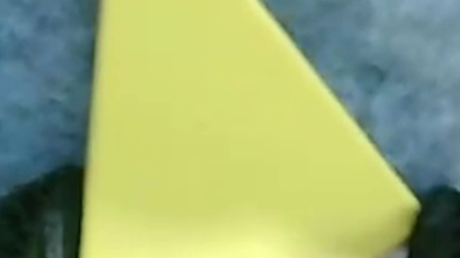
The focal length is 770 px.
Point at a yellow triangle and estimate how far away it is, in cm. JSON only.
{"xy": [241, 197], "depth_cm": 10.9}
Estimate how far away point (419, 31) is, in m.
0.110
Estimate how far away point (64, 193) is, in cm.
10.9
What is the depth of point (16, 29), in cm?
11.0
